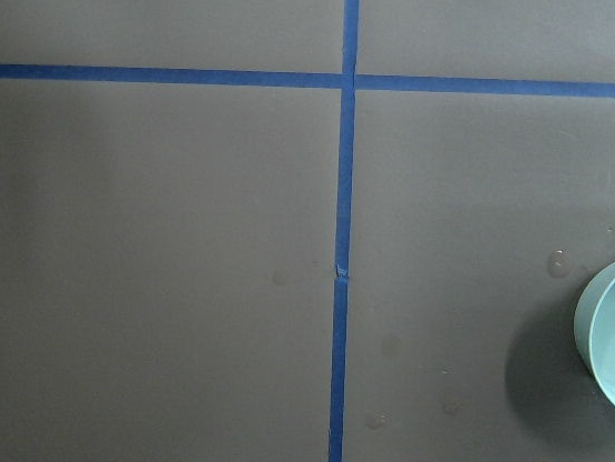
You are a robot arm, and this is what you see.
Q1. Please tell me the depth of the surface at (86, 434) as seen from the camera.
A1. 372 millimeters.

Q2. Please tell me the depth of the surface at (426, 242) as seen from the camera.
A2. 359 millimeters.

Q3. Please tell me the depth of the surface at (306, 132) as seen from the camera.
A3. 356 millimeters.

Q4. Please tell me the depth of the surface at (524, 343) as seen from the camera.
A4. 363 millimeters.

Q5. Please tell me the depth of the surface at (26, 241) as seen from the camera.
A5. 364 millimeters.

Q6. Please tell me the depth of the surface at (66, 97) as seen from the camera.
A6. 357 millimeters.

